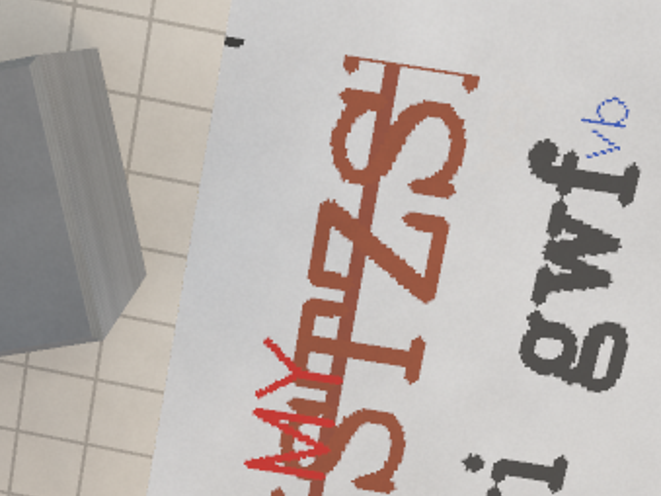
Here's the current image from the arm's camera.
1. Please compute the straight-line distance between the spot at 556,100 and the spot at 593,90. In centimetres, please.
0.8 cm
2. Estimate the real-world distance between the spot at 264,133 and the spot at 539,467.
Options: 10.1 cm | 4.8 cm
10.1 cm
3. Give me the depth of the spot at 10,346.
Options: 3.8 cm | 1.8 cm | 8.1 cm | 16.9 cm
16.9 cm
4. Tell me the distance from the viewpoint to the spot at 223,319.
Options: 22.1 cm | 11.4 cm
22.1 cm
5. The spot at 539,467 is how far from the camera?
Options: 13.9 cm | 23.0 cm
23.0 cm
